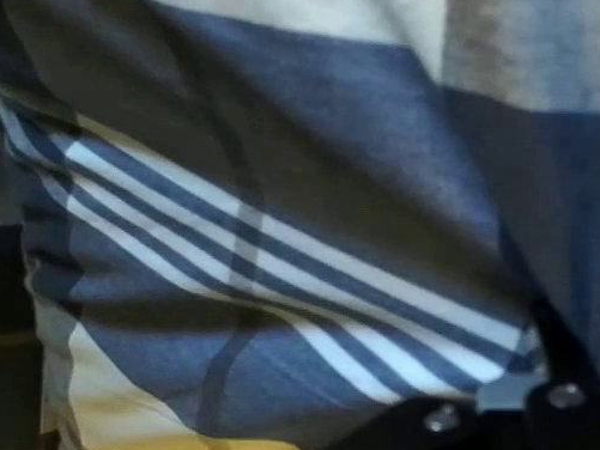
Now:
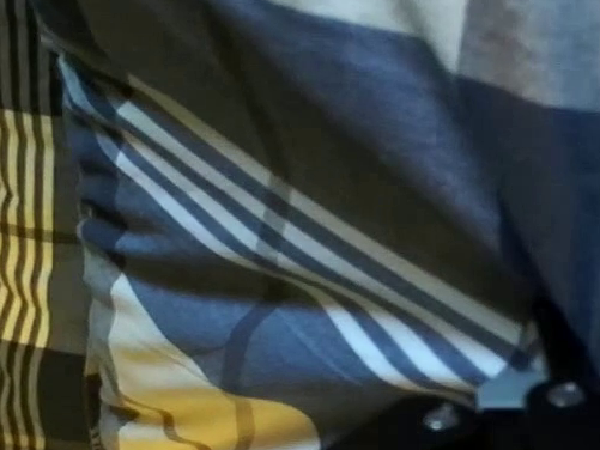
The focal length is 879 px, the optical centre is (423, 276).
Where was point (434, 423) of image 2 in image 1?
on the gripper
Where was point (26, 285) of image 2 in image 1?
out of view
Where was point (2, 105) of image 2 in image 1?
out of view
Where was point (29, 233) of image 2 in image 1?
out of view
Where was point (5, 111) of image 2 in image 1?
out of view
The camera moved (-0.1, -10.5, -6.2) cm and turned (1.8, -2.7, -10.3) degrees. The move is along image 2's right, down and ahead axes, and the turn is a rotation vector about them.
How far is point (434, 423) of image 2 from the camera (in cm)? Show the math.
Same point in image 1: it moves with the camera, so can't triangulate
Estimated depth ~ 11.9 cm
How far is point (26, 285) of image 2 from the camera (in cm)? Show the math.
Same point in image 1: out of view, so can't triangulate
Estimated depth ~ 56.3 cm
